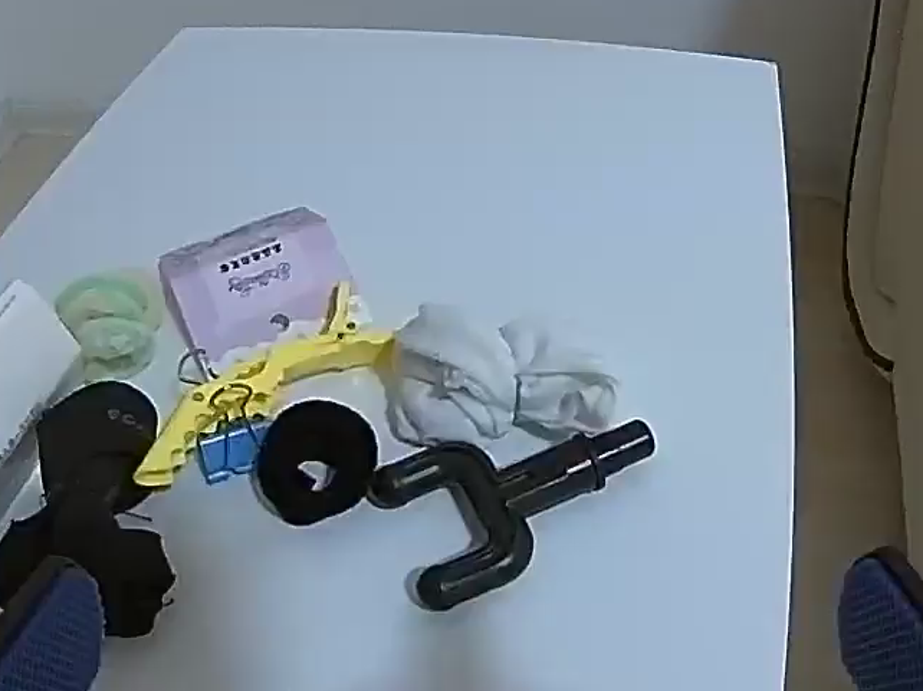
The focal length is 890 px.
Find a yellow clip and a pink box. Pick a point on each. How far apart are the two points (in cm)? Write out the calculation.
Yellow clip: pixel (245, 392), depth: about 26.9 cm
Pink box: pixel (260, 283), depth: about 31.6 cm
Offset in the image plane: about 3.6 cm
Depth offset = 31.6 - 26.9 = 4.7 cm
Straight-line distance = sqrt(offset in the image plane^2 + depth offset^2) = sqrt(3.6^2 + 4.7^2) = 5.9 cm
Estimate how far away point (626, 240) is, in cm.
34.2
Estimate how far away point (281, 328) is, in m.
0.313
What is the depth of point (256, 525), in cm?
26.6
